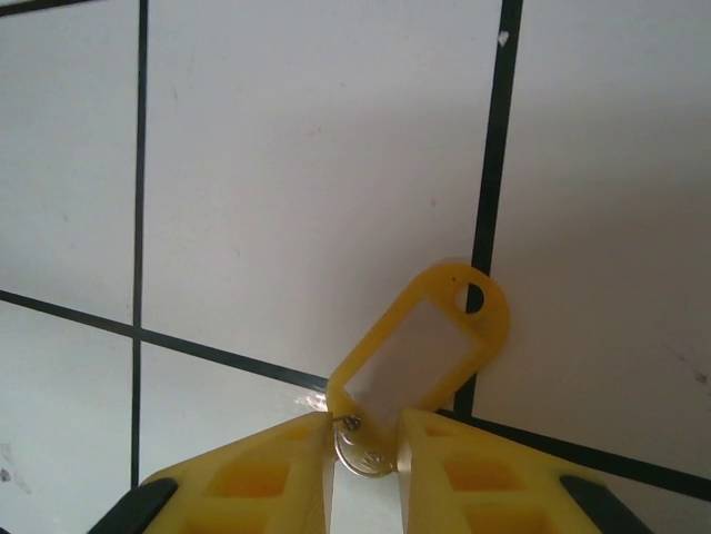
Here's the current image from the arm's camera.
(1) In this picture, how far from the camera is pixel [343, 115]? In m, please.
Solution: It's about 0.098 meters away.
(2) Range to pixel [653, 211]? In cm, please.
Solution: About 7.5 centimeters.
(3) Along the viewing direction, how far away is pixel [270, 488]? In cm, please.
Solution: 7.3 centimeters from the camera.
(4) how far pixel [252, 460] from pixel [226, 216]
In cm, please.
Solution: Estimated: 6.6 centimeters.
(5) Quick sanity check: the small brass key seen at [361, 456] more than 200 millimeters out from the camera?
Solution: No
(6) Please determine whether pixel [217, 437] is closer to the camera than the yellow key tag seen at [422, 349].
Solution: No
